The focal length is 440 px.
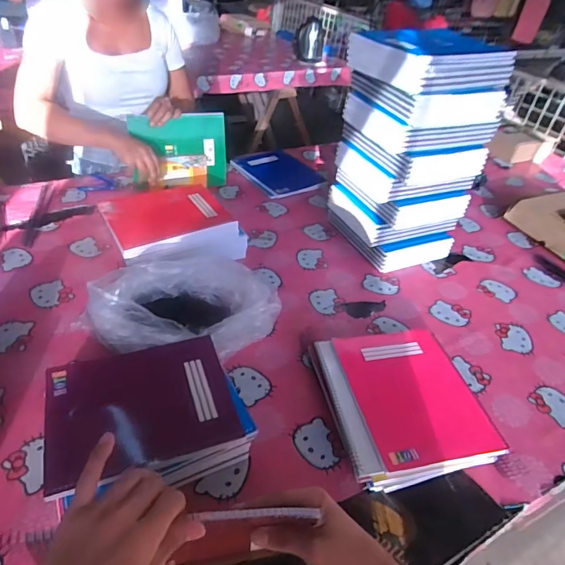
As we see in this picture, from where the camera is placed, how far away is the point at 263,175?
140.1 cm

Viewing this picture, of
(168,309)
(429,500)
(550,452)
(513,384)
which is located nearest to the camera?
(429,500)

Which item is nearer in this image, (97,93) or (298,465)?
(298,465)

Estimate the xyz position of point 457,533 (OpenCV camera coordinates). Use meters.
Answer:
(0.245, 0.351, 0.619)

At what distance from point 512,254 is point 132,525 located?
1145 mm

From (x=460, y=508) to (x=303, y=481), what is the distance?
0.230 m

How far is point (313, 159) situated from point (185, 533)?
1.386 m

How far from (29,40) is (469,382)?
1.300 m

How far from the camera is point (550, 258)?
1165 mm

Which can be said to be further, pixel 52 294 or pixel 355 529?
pixel 52 294

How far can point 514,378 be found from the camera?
2.774ft

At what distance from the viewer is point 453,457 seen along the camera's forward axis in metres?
0.635

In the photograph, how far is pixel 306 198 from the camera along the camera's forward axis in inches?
51.78

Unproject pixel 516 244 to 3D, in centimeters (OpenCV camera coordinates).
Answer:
(64.7, -10.6, 122.3)

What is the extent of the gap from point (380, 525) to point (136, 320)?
1.603ft

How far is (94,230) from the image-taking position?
1082 mm

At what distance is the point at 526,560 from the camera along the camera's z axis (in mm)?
1454

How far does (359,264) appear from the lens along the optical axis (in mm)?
1081

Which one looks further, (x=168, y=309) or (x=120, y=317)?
(x=168, y=309)

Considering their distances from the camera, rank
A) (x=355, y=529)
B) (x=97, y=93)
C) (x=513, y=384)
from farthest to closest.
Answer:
(x=97, y=93) > (x=513, y=384) > (x=355, y=529)

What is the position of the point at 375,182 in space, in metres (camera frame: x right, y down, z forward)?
(0.206, -0.221, 0.974)

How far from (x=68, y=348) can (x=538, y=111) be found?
2.036 meters

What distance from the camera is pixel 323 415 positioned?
725mm
